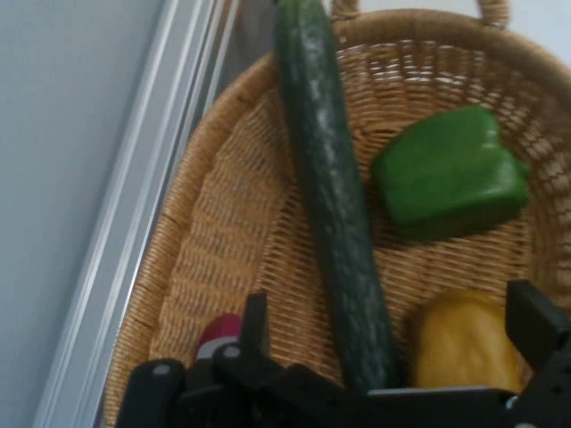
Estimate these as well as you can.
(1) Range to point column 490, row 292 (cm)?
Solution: Roughly 33.2 centimeters.
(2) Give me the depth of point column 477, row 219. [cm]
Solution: It's roughly 31.4 centimeters from the lens.
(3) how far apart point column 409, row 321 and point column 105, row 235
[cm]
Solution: Roughly 28.3 centimeters.
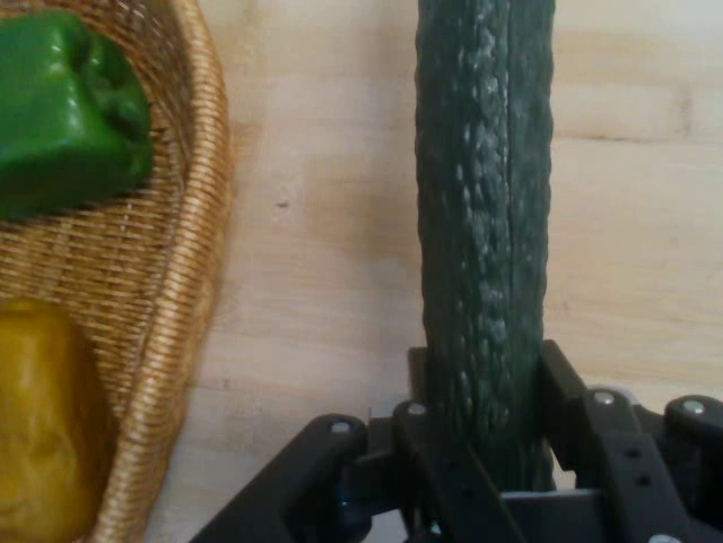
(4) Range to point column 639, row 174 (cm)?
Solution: Roughly 26.7 centimeters.
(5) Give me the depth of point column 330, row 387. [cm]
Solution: It's roughly 27.4 centimeters from the lens.
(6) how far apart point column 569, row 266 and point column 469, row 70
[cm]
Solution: Roughly 13.2 centimeters.
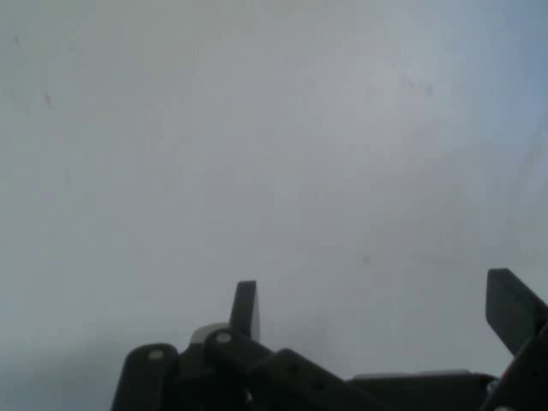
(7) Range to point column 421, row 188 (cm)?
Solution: Roughly 32.8 centimeters.
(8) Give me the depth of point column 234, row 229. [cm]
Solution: It's roughly 31.8 centimeters from the lens.
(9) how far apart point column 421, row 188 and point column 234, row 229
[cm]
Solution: Roughly 12.1 centimeters.
